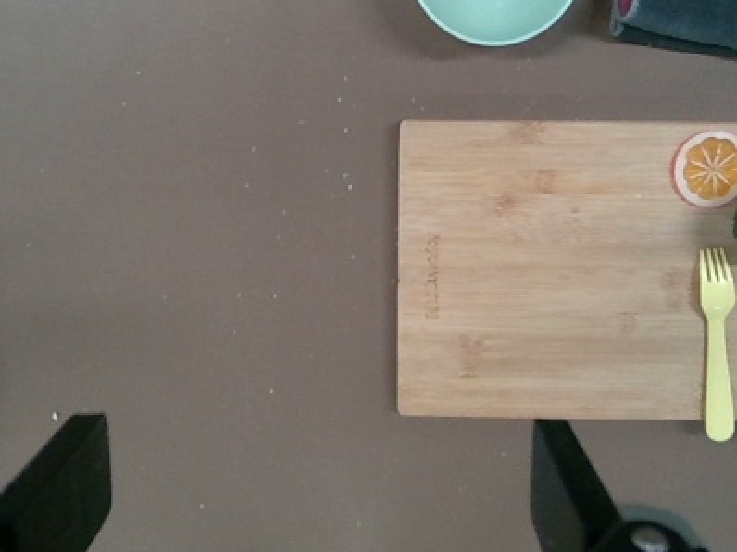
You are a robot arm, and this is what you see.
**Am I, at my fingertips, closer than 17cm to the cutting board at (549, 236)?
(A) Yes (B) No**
B

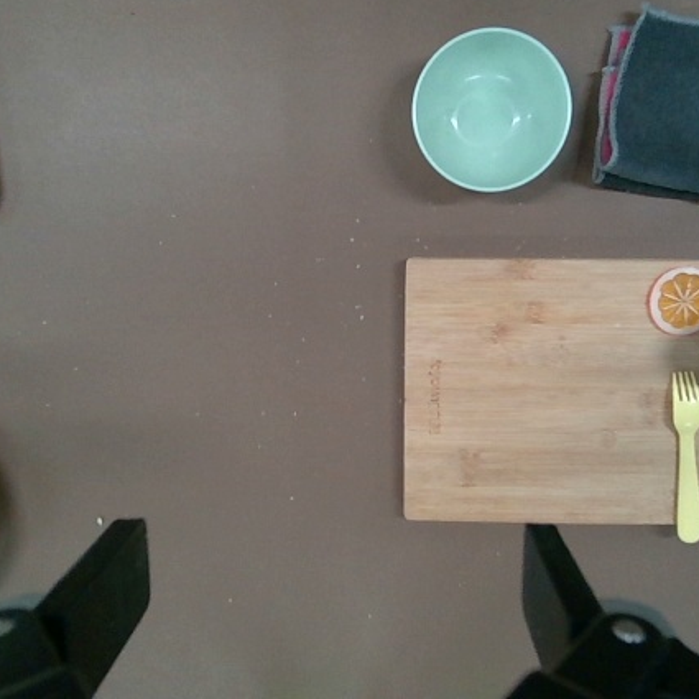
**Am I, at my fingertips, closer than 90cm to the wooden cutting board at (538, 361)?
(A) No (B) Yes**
B

